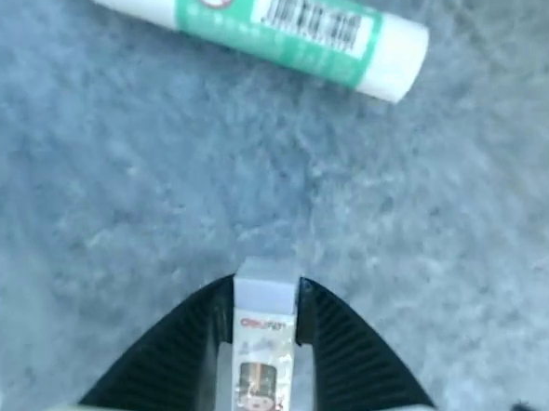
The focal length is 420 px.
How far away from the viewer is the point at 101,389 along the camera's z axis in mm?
81

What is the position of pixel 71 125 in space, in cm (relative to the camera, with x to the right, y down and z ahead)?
(-6.1, -2.4, 12.8)

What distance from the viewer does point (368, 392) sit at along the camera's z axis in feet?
0.272

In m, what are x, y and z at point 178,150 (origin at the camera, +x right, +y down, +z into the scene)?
(-0.030, -0.017, 0.130)

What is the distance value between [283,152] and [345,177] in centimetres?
2.1

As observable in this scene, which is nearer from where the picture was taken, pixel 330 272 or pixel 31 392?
pixel 330 272

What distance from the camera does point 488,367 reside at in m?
0.156

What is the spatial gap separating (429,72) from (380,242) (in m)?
0.055

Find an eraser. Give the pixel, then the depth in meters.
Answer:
(262, 344), 0.118 meters

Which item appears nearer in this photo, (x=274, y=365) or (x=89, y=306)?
(x=274, y=365)

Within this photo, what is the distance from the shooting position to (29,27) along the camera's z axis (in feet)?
0.390

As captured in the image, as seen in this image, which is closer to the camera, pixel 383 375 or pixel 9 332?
pixel 383 375

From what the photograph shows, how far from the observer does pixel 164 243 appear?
14.1 cm

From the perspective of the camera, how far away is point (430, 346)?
0.153 m

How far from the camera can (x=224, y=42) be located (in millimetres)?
107

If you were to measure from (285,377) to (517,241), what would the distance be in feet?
0.289

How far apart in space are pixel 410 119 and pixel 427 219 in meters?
0.034

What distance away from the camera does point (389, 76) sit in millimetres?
105
